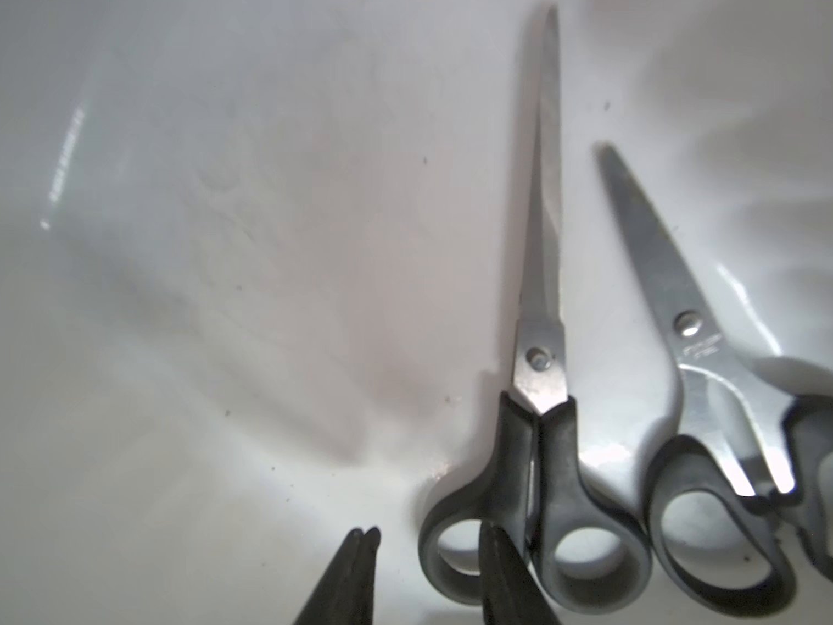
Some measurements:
Find the gripper displacement, left-right and up-down in the camera view, that aligns it with the dark blue scissors seen at (x=803, y=427). No need to be exact. Answer in a sentence.
Answer:
The planar move that aligns the end effector with the dark blue scissors seen at (x=803, y=427) is 8 centimetres right and 3 centimetres up.
